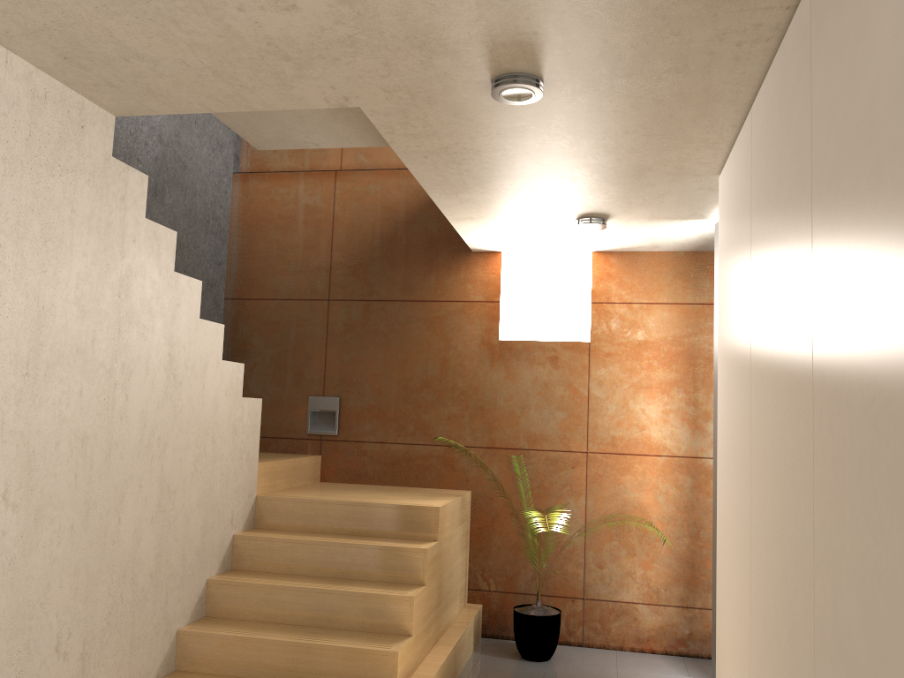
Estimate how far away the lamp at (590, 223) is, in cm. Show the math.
Edges: (576, 221), (607, 222)
Actual size ≈ 17.1 cm
Apparent size = √((607 − 576)² + (222 − 221)²) = 31 px
Focal length ≈ 780 px
Depth = focal length × actual size ÷ apparent size = 780 × 17.1 ÷ 31 = 430.3 cm
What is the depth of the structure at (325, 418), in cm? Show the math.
Edges: (323, 396), (323, 434)
Actual size ≈ 26.8 cm
Apparent size = 434 − 396 = 38 px
Depth = focal length × actual size ÷ apparent size = 780 × 26.8 ÷ 38 = 550.1 cm
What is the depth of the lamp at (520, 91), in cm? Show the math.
Edges: (491, 89), (543, 89)
Actual size ≈ 17.4 cm
Apparent size = 543 − 491 = 52 px
Depth = focal length × actual size ÷ apparent size = 780 × 17.4 ÷ 52 = 261.0 cm
